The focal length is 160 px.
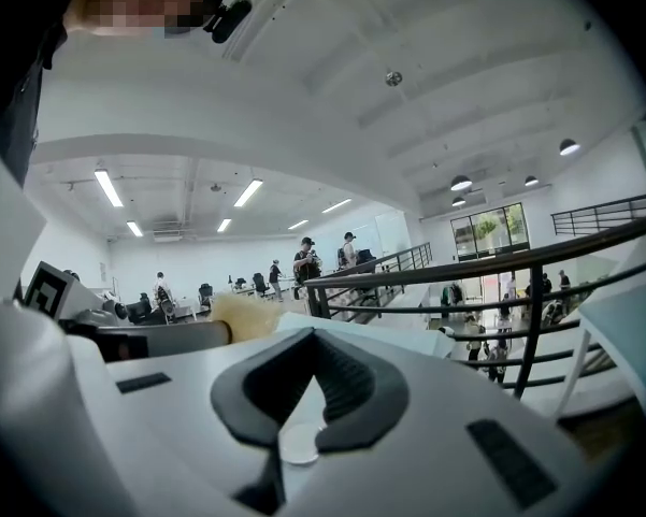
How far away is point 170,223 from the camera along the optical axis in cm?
364.0

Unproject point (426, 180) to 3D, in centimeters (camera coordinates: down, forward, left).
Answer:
(-259.0, 459.4, -347.4)

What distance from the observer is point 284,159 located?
4.286 feet

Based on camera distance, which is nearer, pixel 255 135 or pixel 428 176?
pixel 255 135

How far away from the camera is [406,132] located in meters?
2.677

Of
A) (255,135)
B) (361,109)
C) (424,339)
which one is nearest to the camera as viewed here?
(424,339)

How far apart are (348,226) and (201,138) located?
482.1 cm

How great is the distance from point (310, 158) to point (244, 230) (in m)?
4.365

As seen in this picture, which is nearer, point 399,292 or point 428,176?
point 399,292

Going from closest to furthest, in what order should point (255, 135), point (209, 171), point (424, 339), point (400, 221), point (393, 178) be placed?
point (424, 339) < point (255, 135) < point (209, 171) < point (393, 178) < point (400, 221)

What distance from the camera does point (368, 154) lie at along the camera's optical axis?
8.687 ft

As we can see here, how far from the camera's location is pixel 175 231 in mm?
3783

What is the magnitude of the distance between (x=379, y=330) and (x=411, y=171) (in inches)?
200.92

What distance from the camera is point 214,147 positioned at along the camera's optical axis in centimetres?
90.8

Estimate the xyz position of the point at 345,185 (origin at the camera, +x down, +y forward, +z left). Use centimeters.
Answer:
(-100.4, 210.2, -31.5)

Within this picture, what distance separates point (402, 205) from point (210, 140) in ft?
12.998

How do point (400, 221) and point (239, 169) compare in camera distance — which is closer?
point (239, 169)

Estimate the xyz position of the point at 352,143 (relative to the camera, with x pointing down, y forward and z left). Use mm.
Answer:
(-1870, 2284, -486)

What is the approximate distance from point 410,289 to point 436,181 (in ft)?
13.331

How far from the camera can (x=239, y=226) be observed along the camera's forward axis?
196.63 inches

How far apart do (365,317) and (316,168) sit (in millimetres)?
1977

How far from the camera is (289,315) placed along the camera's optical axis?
131.1 centimetres

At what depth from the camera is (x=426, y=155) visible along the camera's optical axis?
339.3 centimetres
